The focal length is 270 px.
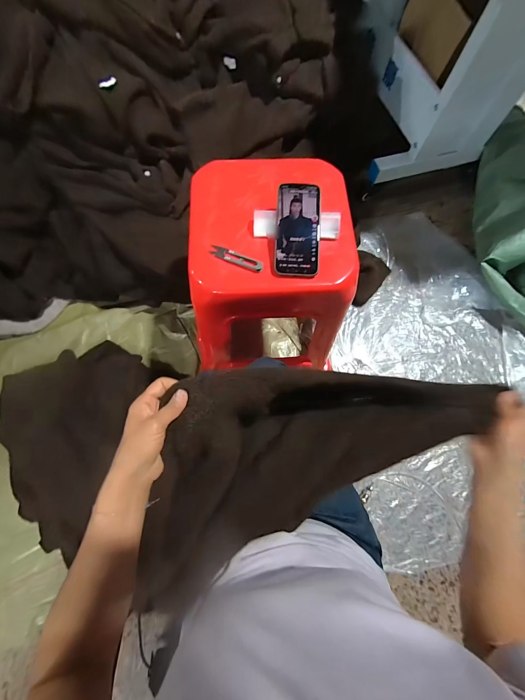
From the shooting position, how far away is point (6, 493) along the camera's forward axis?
800 mm

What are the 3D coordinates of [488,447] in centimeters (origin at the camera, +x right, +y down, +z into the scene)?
(31.3, 13.5, 37.9)

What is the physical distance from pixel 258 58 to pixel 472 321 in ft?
3.552

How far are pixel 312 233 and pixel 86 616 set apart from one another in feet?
1.870

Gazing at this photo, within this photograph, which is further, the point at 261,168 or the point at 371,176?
the point at 371,176

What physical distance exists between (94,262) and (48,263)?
210 millimetres

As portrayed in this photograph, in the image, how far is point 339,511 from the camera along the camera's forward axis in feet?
1.560

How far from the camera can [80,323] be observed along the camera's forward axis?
96.0cm

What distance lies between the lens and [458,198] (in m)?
1.130

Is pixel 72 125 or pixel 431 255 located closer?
pixel 72 125

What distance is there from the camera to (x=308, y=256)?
0.469 meters

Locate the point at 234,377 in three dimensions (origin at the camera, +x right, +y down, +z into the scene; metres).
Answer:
(-0.037, 0.036, 0.362)

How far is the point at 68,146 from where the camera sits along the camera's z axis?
73.3 centimetres

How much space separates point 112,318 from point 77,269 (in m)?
0.181

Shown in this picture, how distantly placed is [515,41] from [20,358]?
5.748ft

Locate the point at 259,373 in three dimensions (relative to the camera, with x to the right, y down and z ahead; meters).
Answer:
(-0.004, 0.032, 0.369)

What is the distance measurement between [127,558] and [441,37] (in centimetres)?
174.1

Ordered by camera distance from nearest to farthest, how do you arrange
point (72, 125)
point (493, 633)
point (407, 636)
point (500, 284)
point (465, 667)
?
point (465, 667), point (407, 636), point (493, 633), point (72, 125), point (500, 284)

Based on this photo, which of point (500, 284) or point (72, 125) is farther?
point (500, 284)

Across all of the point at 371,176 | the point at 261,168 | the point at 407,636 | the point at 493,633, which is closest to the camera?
the point at 407,636

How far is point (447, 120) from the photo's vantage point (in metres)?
0.908

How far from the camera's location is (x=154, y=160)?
2.537 feet

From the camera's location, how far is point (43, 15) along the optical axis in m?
0.655
